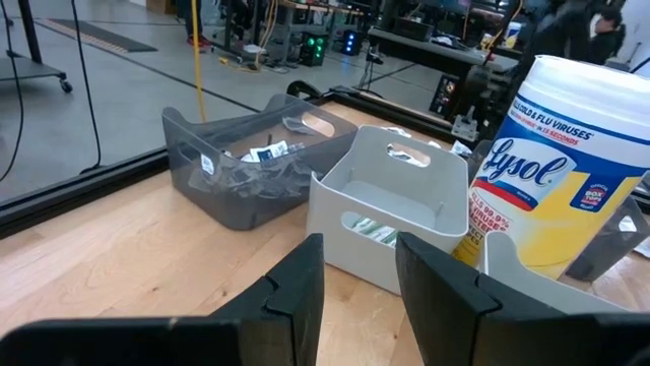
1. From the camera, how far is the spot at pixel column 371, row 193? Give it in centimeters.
Somewhere near 43.7 cm.
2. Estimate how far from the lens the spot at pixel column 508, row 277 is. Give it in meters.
The camera is 0.282 m from the spot at pixel column 508, row 277.
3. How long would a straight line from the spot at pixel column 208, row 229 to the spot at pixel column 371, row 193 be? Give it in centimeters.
21.4 cm
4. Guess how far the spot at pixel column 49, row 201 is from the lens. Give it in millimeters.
I'd say 283 mm.
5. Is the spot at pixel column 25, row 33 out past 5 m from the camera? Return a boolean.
false
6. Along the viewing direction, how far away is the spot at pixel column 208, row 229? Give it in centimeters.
31.2 cm from the camera.
